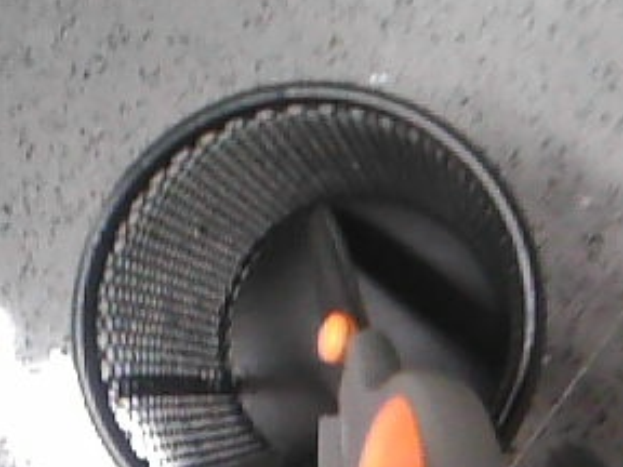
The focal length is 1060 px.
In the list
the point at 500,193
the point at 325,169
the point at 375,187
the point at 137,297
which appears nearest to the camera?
the point at 500,193

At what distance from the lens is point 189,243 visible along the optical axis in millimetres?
247

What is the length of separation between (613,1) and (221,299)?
0.14 metres

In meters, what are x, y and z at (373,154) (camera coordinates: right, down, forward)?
(0.014, -0.018, 0.240)

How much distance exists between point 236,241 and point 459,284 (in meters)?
0.06

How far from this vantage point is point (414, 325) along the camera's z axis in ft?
0.93

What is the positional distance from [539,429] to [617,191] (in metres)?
0.07

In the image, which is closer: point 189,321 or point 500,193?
point 500,193

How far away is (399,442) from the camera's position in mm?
111

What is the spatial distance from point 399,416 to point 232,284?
181 mm

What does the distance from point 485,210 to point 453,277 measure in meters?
0.08

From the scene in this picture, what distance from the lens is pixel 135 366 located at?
0.22m

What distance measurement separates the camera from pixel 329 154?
243 mm

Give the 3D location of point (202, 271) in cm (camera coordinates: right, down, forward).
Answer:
(-2.7, 0.9, 26.6)

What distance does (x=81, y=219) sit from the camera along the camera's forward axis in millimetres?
311

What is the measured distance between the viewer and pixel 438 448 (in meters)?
0.11

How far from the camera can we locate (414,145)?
214 millimetres

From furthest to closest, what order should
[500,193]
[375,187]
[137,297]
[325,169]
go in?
[375,187] > [325,169] > [137,297] > [500,193]

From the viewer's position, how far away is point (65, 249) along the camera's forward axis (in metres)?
0.31

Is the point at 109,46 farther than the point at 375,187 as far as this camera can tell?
Yes

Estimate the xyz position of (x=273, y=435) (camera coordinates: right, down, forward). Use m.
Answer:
(-0.010, 0.055, 0.288)

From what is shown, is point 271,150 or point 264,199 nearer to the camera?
point 271,150

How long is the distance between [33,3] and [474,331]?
0.530 ft
